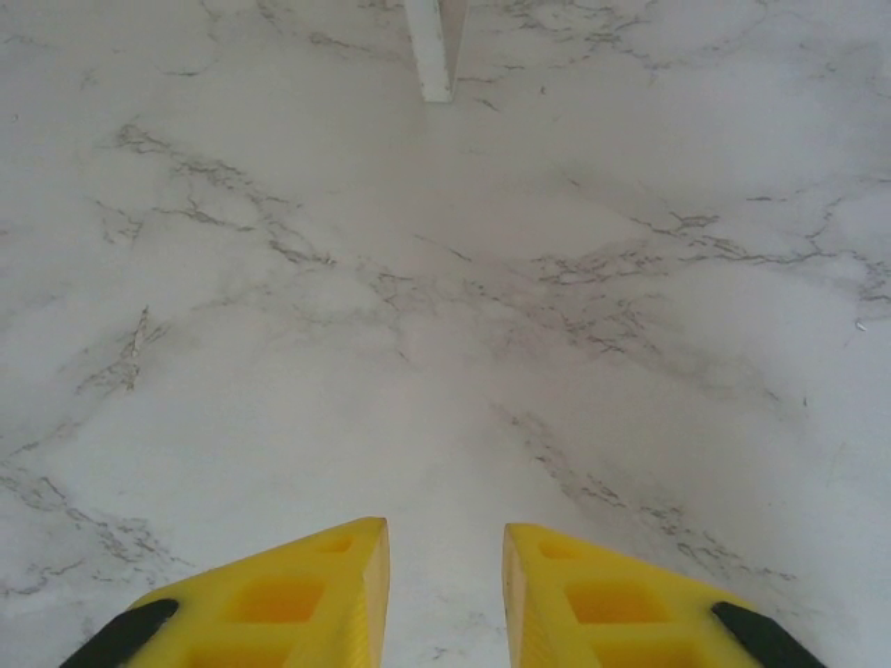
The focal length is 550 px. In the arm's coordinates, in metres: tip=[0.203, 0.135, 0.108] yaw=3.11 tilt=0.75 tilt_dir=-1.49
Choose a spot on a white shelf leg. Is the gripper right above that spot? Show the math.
White shelf leg: pixel (433, 48)
Going straight down, the gripper lands at: (479, 534)
Error right in the image ≈ -0.012 m
Error up in the image ≈ 0.171 m
Image right, in the arm's axes = (cos(yaw), sin(yaw)) = (cos(3.11), sin(3.11)) = (-1.000, 0.032)
Image up, in the arm's axes = (-sin(yaw), cos(yaw)) = (-0.032, -1.000)
Move = error right × image right + error up × image up = -0.012 × (-1.000, 0.032) + 0.171 × (-0.032, -1.000) = (0.007, -0.171) m
New position = tip + move = (0.203, 0.135) + (0.007, -0.171) = (0.210, -0.036) m
Distance to move = √(0.007² + (-0.171)²) = 0.171 m
Lined up (within 0.02 m)? 0.171 ≥ 0.02, so no
